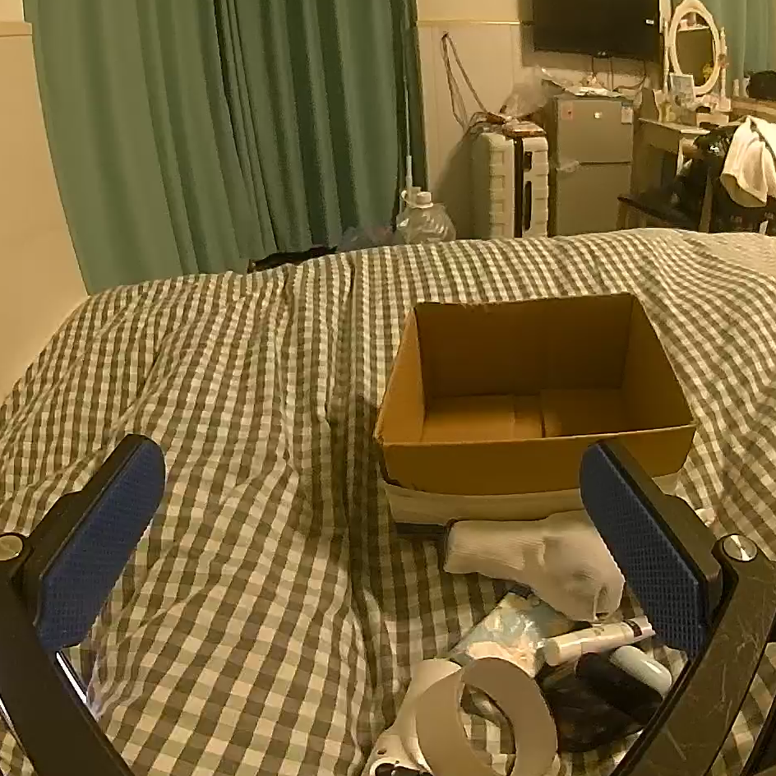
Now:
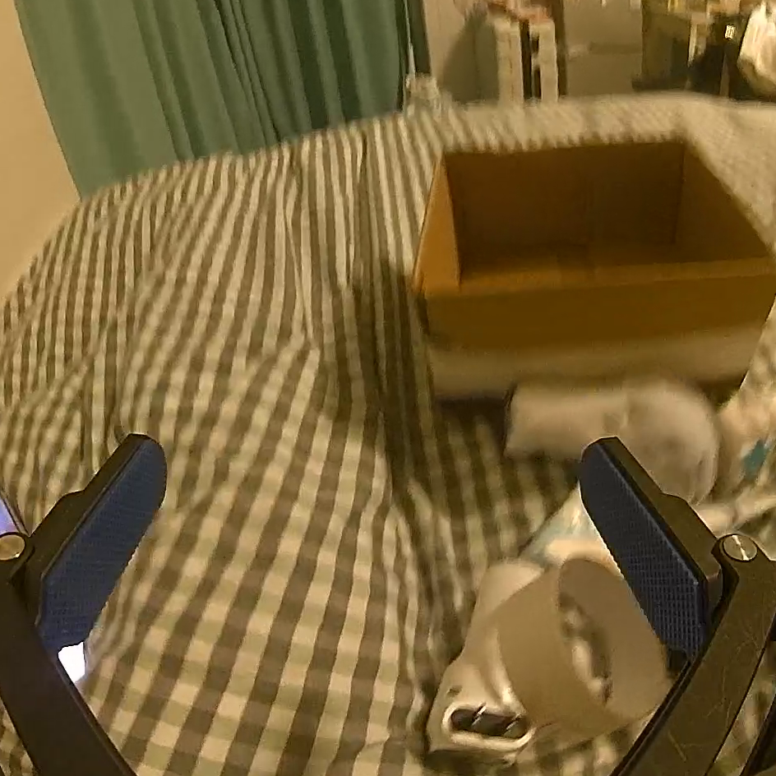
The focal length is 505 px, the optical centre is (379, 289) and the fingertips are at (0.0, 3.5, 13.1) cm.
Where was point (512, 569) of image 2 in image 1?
[437, 665]
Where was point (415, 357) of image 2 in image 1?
[378, 487]
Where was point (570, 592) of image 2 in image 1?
[482, 687]
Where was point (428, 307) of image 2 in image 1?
[386, 453]
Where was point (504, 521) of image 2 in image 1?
[439, 626]
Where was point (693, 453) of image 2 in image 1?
[597, 582]
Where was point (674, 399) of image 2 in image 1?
[587, 537]
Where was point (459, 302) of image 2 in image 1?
[413, 450]
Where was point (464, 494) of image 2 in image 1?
[409, 602]
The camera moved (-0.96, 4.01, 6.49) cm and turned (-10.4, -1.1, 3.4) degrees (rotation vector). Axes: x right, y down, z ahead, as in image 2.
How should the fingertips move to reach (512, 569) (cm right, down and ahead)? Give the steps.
In image 1: (437, 665)
Lens distortion: large, but it has little effect on this depth
Without the rotation = (437, 665) rotated by (10.4, 1.1, -3.4) degrees = (458, 535)
Parallax in x = 458 - 512 = -54 px
Pixels from centre = 458 - 379 = 79 px
Depth = (focal length · move right - pixels from centre · move ahead) / parallax = (505 · (-0.96) - 79 · 6.49) / (-54) = (-484.8 - 512.71) / (-54) = -997.51 / (-54) = 18.5 cm
Right of the camera ≈ 5.6 cm
Down from the camera ≈ 11.9 cm
From the fingertips = (right, down, depth) - fingertips = (5.6, 11.9, 18.5) - (0.0, 3.5, 13.1) = (5.6, 8.4, 5.4) cm
Between the fingers? no
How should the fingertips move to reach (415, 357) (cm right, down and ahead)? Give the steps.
In image 1: (378, 487)
Lens distortion: too large to triangulate
Estimated depth ≈ 33.6 cm
Right of the camera = (x - centre x) · depth / focal length = (415 - 379) · 33.6 / 505 = 2.4 cm
Down from the camera = (y - centre y) · depth / focal length = (357 - 289) · 33.6 / 505 = 4.5 cm
From the fingertips = (right, down, depth) - fingertips = (2.4, 4.5, 33.6) - (0.0, 3.5, 13.1) = (2.4, 1.0, 20.5) cm
Between the fingers? no
